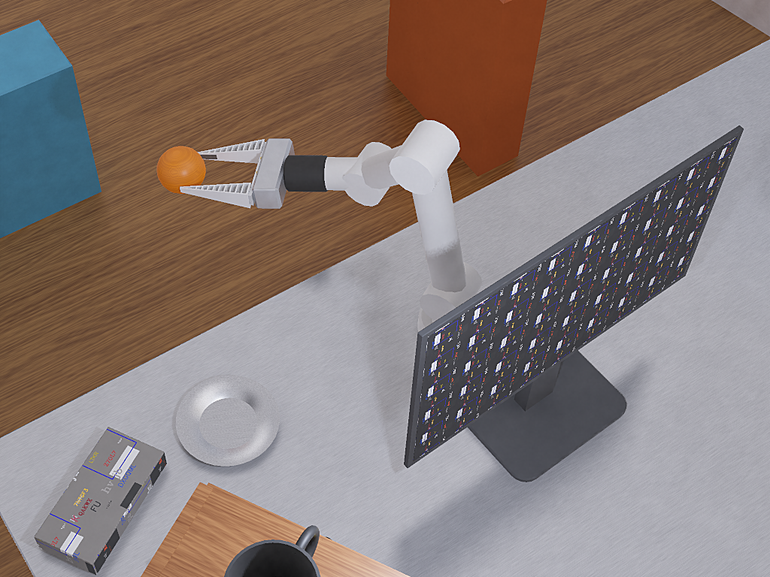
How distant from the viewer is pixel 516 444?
186.2cm

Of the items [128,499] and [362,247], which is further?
[362,247]

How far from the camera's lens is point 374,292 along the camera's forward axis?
201.8cm

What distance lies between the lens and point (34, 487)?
180.6 cm

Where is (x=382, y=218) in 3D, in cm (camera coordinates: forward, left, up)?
(310.6, 0.6, 17.1)

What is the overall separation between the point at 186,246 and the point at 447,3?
83.4cm

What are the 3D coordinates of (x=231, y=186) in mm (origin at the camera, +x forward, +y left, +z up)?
(1968, 237, 157)

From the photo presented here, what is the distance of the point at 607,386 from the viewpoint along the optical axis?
1923 millimetres

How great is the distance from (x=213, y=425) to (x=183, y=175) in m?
0.399

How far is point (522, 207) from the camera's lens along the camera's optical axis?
212.6cm

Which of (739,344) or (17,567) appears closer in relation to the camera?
(739,344)

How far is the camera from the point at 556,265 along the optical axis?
1549 millimetres

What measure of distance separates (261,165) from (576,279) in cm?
59.0

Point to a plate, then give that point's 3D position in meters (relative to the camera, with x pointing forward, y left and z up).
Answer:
[227, 420], at (1.874, 0.231, -0.193)

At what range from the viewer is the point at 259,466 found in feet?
6.030

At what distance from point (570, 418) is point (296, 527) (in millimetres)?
729

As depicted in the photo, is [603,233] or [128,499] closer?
[603,233]

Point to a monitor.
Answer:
(556, 324)

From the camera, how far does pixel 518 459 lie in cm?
184.8
